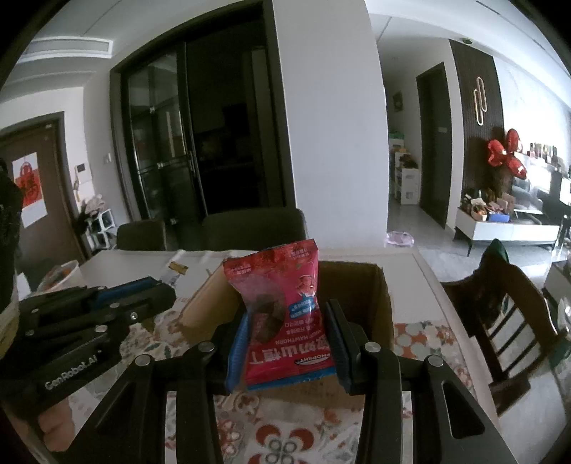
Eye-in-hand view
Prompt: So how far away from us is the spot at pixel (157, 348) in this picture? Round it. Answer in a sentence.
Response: The range from the camera to the spot at pixel (157, 348) is 35 centimeters.

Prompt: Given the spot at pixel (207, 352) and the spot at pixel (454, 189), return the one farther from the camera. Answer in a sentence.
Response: Of the spot at pixel (207, 352) and the spot at pixel (454, 189), the one sitting further away is the spot at pixel (454, 189).

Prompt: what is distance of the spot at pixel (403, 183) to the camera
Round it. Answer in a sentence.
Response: The camera depth at the spot at pixel (403, 183) is 295 centimeters.

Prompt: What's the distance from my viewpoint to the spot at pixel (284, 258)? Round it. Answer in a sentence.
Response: The spot at pixel (284, 258) sits 12 centimeters from the camera.

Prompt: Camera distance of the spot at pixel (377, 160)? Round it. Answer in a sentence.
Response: The depth of the spot at pixel (377, 160) is 117 centimeters.

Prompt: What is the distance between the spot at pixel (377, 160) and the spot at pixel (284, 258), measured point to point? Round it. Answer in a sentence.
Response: distance from the spot at pixel (377, 160) to the spot at pixel (284, 258) is roughly 128 centimeters

